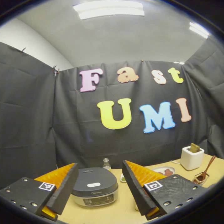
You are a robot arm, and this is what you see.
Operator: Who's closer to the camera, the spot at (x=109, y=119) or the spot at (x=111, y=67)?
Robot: The spot at (x=109, y=119)
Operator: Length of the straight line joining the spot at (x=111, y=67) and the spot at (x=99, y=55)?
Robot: 92.0 in
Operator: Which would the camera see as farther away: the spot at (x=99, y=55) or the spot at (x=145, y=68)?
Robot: The spot at (x=99, y=55)
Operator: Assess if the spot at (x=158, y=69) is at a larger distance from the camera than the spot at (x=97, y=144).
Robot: Yes
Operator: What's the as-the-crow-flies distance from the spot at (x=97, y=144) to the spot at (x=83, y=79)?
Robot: 35.3 in
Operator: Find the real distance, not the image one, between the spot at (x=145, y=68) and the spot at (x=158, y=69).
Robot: 8.0 in
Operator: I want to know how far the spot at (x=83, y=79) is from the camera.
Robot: 46.0 in
